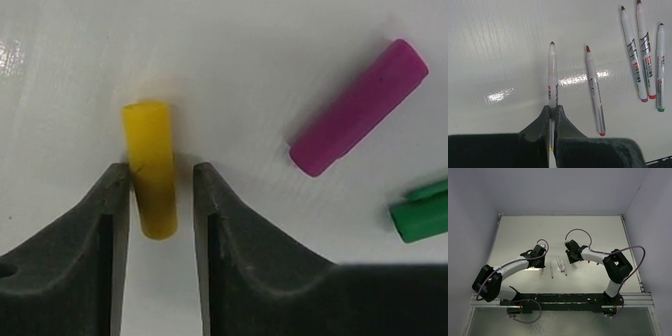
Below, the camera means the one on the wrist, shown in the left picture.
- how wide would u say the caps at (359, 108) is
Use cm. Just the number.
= 1.3
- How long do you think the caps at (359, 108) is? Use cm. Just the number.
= 4.2
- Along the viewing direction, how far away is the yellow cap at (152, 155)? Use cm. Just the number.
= 13.8
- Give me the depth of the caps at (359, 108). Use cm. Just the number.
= 13.2
